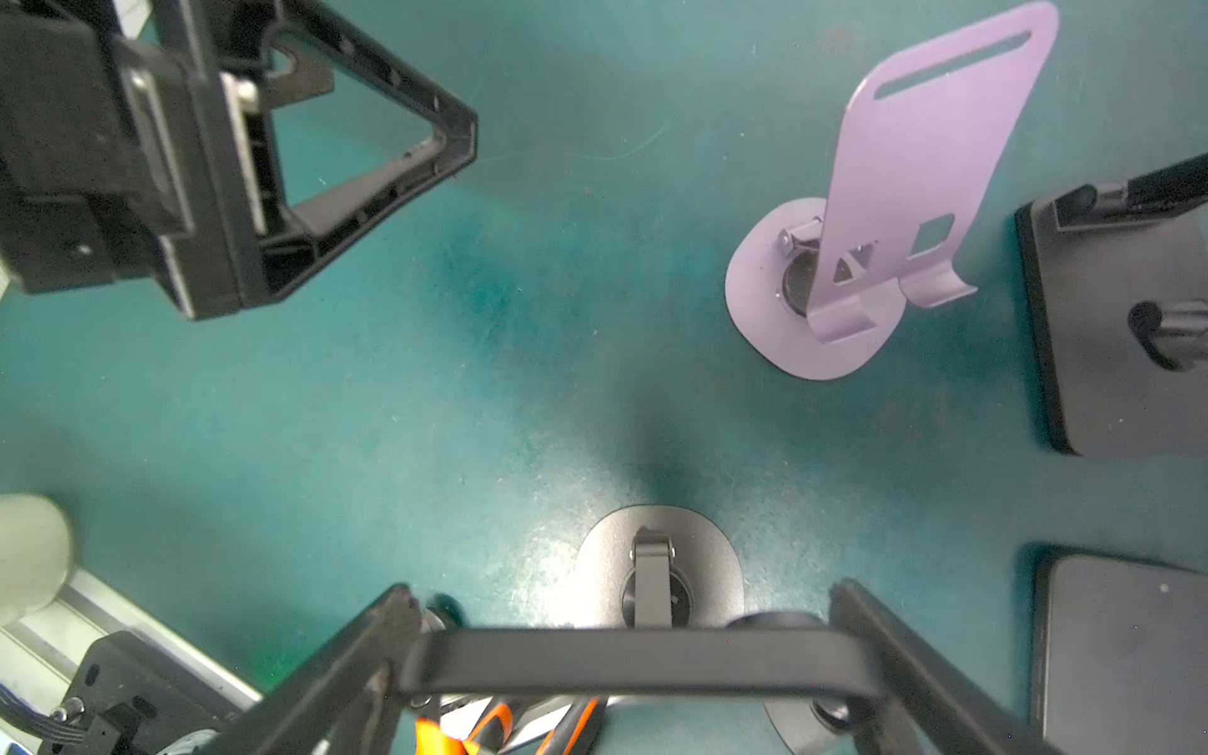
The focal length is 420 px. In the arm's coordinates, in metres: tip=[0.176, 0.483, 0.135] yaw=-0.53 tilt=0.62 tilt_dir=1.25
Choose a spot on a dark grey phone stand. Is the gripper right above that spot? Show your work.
Dark grey phone stand: at (659, 561)
Spot straight below the gripper: (615, 608)
Offset right in the image ~ 0.004 m
Offset up in the image ~ -0.017 m (measured in the arm's xy plane; from this camera angle, the point appears above the landing spot)
Image right, in the arm's axes = (cos(yaw), sin(yaw)) = (cos(-0.53), sin(-0.53)) = (0.863, -0.506)
Image up, in the arm's axes = (-sin(yaw), cos(yaw)) = (0.506, 0.863)
Move = offset right * image right + offset up * image up = 0.004 * (0.863, -0.506) + (-0.017) * (0.506, 0.863) = (-0.005, -0.017) m
New position = tip + move = (0.176, 0.483) + (-0.005, -0.017) = (0.171, 0.466) m
Length of the move = sqrt((-0.005)**2 + (-0.017)**2) = 0.018 m
Lined up (within 0.02 m)? 0.018 < 0.02, so yes
